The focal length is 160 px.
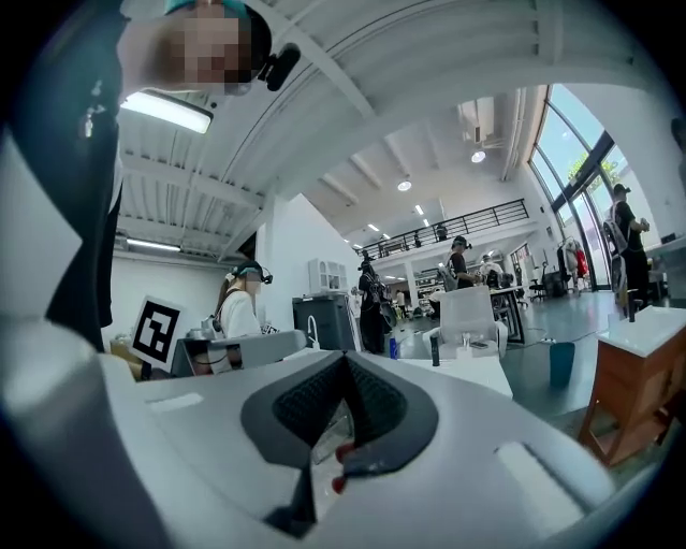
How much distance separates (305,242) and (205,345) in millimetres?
3386

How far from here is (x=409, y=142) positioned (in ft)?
14.260

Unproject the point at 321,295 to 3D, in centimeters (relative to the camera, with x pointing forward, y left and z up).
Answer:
(172.5, 23.1, -23.1)

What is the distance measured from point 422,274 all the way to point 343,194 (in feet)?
17.110

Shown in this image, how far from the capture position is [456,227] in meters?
5.181

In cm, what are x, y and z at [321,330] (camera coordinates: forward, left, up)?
(165.9, 22.8, -59.1)

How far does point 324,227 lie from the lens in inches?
159.26

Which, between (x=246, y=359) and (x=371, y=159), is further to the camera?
(x=371, y=159)

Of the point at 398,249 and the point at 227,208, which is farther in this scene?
the point at 398,249

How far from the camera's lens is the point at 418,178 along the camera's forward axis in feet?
19.589

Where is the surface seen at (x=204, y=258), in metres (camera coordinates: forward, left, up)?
(3.586, 3.707, 0.421)

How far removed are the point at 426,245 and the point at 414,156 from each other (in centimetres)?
344.9

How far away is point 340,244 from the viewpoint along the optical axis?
4.488 m

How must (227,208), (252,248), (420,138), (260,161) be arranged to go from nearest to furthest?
(260,161) → (227,208) → (252,248) → (420,138)

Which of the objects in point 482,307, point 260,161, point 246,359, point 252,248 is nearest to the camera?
point 246,359

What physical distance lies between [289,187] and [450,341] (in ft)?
7.655

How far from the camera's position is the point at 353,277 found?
4.625 meters

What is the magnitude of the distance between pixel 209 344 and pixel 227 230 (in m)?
3.667

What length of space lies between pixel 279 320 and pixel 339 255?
290.7cm

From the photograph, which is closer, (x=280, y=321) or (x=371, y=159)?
(x=280, y=321)

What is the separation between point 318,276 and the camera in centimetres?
317.7

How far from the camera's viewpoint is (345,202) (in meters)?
7.650

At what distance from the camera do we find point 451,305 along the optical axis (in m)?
1.263
